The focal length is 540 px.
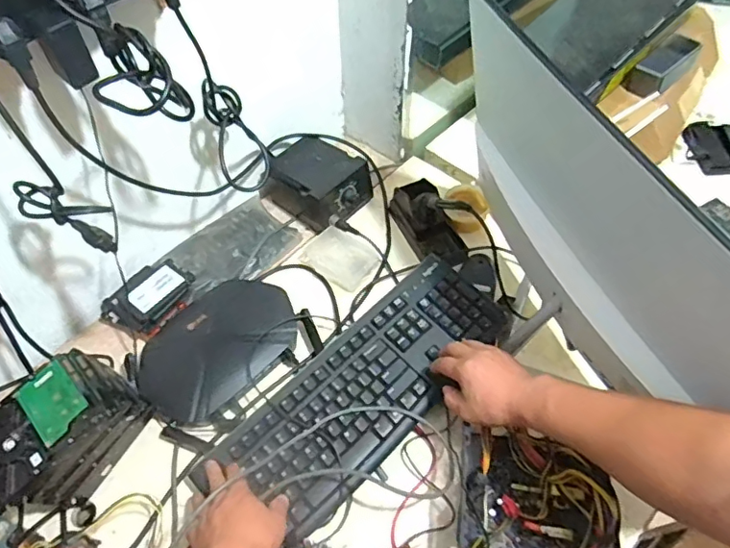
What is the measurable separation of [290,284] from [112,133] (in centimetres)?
32.3

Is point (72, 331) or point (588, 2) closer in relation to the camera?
point (72, 331)

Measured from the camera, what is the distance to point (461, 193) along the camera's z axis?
89.2 centimetres

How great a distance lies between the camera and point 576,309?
624mm

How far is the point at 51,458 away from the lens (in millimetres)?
546

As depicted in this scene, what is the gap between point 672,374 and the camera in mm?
535

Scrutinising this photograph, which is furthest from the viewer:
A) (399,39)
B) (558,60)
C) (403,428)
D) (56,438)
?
(558,60)

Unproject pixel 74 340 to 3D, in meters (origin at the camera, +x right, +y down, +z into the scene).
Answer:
(-0.420, 0.096, 0.763)

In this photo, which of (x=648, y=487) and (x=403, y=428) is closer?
(x=648, y=487)

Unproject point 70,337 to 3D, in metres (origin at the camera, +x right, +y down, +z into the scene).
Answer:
(-0.435, 0.094, 0.779)

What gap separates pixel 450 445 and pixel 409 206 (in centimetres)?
36.8

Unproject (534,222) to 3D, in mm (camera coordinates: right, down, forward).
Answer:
(204, -62, 659)

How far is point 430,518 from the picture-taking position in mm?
635

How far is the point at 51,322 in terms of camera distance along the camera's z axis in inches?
29.19

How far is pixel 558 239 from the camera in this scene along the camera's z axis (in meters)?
0.64

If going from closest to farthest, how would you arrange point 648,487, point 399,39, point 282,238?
point 648,487, point 399,39, point 282,238

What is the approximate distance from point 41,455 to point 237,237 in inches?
16.12

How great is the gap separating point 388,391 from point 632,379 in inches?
10.88

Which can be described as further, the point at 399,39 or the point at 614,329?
the point at 399,39

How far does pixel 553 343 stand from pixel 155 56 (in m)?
0.61

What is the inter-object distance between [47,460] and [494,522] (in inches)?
19.31

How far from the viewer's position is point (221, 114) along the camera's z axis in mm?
683

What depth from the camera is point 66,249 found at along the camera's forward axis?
70.2 cm
